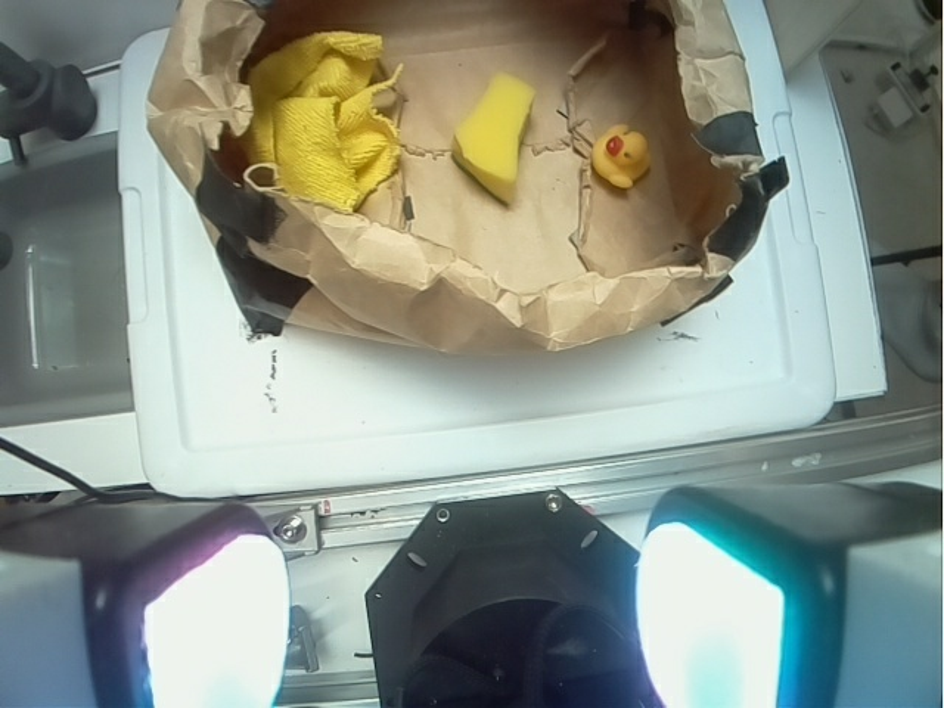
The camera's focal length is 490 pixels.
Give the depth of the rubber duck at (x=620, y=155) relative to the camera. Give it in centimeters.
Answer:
about 25.9 cm
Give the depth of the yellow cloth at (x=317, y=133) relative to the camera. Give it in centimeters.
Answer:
about 24.5 cm
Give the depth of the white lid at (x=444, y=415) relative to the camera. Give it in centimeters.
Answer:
about 27.5 cm
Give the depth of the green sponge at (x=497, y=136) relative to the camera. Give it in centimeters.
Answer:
about 26.4 cm
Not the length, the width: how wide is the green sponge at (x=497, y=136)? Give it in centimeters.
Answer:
about 3.6 cm
